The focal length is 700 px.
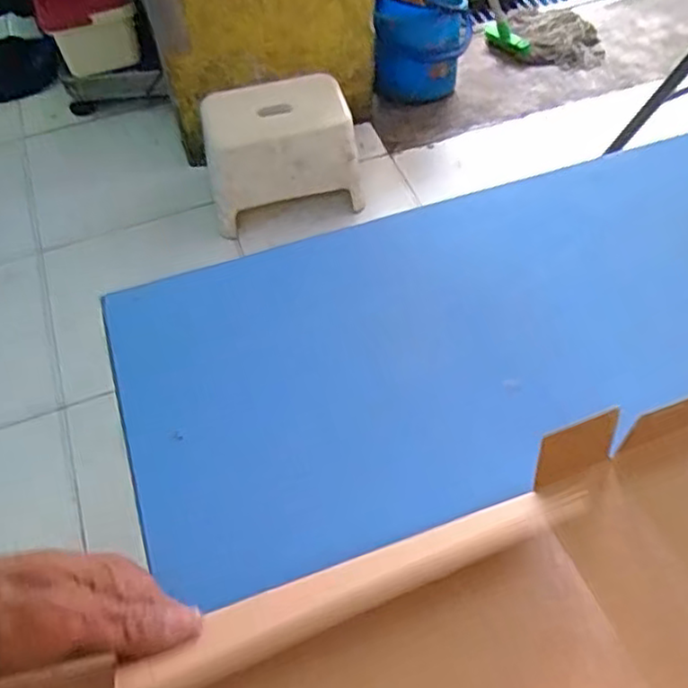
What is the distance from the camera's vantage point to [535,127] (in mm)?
1699

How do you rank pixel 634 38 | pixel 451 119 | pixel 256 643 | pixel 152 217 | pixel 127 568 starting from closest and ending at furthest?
1. pixel 256 643
2. pixel 127 568
3. pixel 152 217
4. pixel 451 119
5. pixel 634 38

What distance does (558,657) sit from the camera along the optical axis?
326 mm

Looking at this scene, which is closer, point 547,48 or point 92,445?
point 92,445

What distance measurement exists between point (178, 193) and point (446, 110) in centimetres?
74.6

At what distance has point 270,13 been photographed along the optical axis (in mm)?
1323

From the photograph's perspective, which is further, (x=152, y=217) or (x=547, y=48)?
(x=547, y=48)

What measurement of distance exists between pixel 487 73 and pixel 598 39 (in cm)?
32.3

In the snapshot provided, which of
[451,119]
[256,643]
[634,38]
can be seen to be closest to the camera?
[256,643]

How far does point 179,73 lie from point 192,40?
0.374ft

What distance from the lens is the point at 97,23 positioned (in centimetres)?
162.4

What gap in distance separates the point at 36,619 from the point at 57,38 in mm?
1743

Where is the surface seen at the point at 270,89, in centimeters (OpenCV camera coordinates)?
(-15.3, -53.5, 143.3)

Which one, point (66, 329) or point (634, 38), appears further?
point (634, 38)

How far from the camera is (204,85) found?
1495 millimetres

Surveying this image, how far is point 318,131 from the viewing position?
53.73 inches

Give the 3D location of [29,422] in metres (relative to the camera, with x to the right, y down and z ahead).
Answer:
(-0.589, 0.144, 1.307)

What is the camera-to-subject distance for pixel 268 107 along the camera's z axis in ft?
4.64

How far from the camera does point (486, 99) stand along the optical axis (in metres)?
1.80

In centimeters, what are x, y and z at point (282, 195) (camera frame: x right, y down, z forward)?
(-13.1, -31.9, 146.8)

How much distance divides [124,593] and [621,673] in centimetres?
22.6

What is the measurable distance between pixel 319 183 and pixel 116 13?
668 mm

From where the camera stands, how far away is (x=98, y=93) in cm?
177.8
